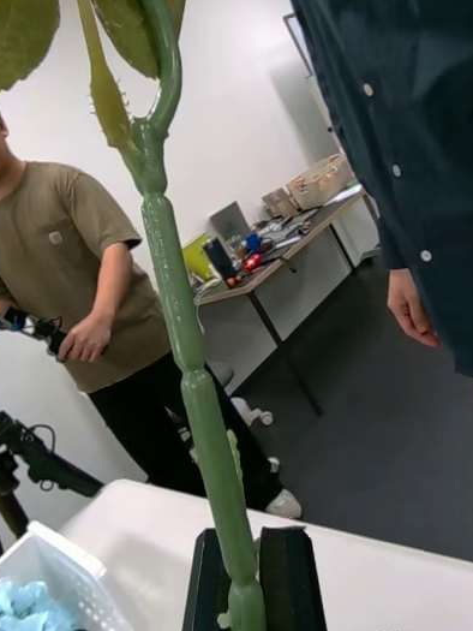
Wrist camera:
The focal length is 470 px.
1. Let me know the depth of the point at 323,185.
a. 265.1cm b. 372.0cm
a.
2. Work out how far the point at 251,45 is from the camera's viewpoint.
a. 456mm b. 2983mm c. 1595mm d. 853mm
b.
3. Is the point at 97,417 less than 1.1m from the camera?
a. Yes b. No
b.
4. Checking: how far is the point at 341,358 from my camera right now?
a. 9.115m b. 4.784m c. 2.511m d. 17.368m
c.
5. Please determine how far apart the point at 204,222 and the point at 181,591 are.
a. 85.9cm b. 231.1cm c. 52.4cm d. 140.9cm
b.
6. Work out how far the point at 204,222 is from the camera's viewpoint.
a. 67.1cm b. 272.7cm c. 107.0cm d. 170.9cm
b.
